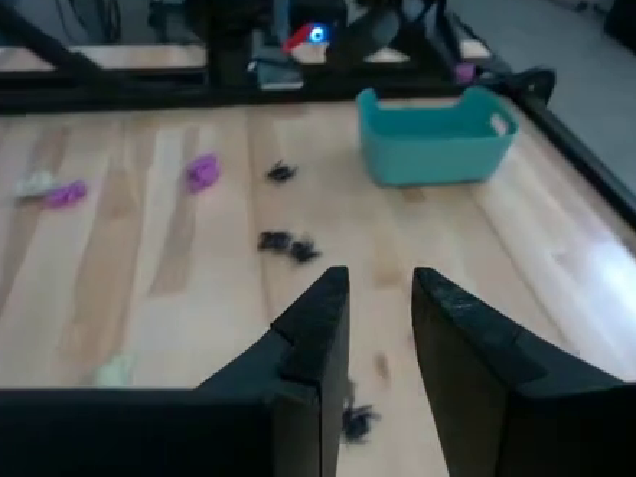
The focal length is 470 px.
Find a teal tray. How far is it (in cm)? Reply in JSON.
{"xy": [430, 146], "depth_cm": 43.5}
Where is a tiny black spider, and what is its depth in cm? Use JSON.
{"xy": [302, 247], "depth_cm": 39.4}
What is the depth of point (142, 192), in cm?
43.7
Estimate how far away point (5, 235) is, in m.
0.384
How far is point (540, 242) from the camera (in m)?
0.424
